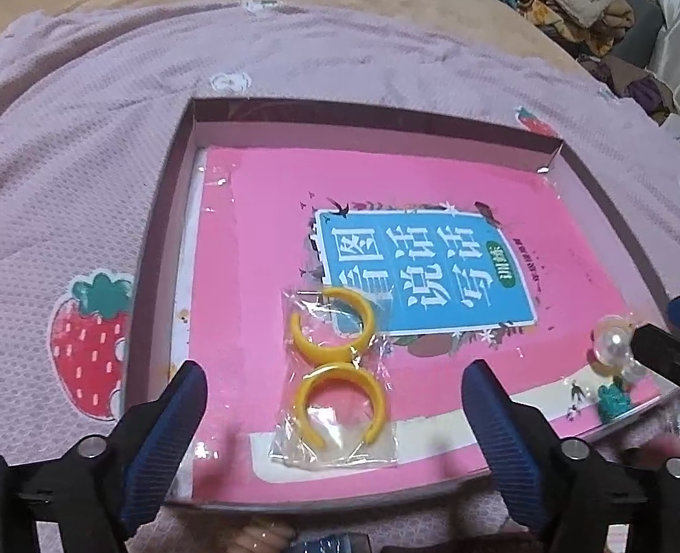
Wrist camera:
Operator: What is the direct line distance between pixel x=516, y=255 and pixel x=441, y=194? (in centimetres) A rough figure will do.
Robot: Approximately 7cm.
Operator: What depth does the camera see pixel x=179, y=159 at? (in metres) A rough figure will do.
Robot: Its depth is about 0.20m.
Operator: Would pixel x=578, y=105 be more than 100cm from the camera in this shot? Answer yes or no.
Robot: No.
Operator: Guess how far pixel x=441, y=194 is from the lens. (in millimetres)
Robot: Close to 265mm.
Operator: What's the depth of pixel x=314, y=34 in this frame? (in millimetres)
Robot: Looks like 381mm.
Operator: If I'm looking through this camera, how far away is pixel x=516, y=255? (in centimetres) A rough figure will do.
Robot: Roughly 24cm from the viewpoint.
